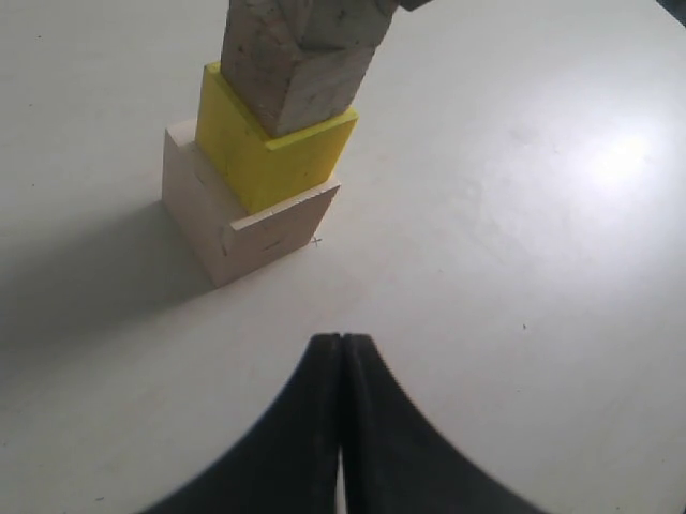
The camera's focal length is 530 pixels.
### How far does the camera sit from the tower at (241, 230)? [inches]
Along the camera's viewing axis, the tower at (241, 230) is 11.8 inches out.

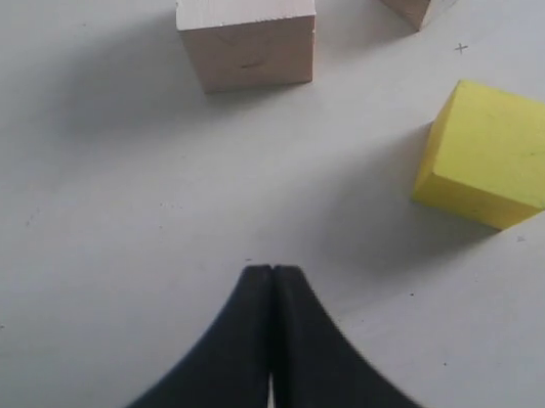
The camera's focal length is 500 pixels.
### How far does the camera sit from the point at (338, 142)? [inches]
Along the camera's viewing axis, the point at (338, 142) is 13.2 inches out.

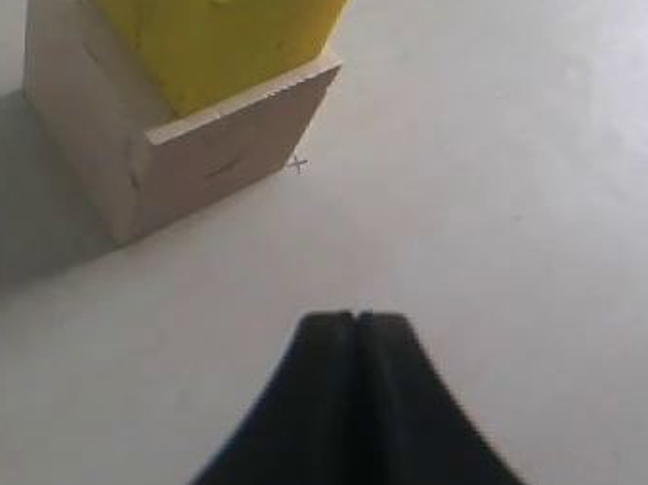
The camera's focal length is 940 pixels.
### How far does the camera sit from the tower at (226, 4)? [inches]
Along the camera's viewing axis, the tower at (226, 4) is 10.0 inches out.

